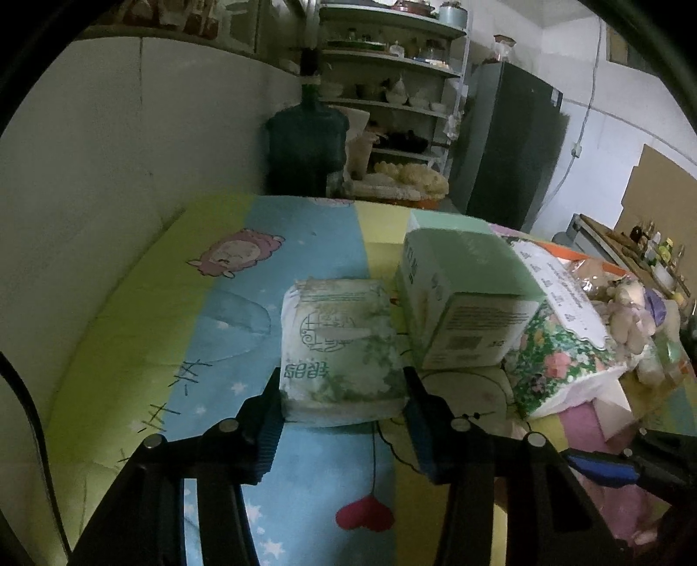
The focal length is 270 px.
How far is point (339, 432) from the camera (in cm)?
12.8
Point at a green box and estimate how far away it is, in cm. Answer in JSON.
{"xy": [458, 296], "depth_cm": 11.5}
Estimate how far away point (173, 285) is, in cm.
19.6
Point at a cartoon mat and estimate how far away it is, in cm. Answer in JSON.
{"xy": [244, 314], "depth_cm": 18.0}
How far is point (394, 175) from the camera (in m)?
1.137
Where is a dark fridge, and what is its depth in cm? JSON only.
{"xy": [505, 144], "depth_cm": 132.9}
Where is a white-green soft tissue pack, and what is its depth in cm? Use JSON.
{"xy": [340, 348], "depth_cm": 11.0}
